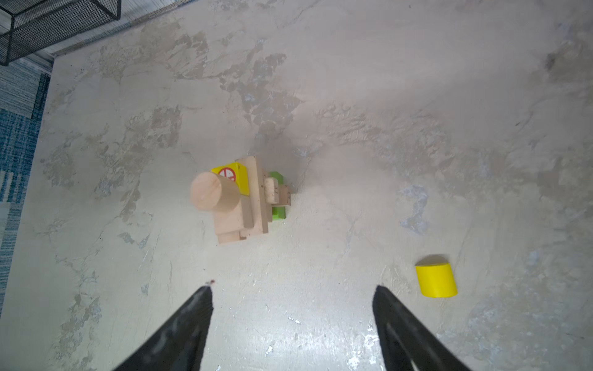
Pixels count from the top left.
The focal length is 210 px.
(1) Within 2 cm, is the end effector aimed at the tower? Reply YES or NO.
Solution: NO
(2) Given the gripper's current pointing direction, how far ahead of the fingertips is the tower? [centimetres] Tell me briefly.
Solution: Roughly 9.8 cm ahead of the tips.
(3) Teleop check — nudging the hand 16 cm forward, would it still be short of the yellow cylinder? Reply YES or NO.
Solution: NO
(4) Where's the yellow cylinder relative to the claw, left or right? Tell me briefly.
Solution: Right, I think.
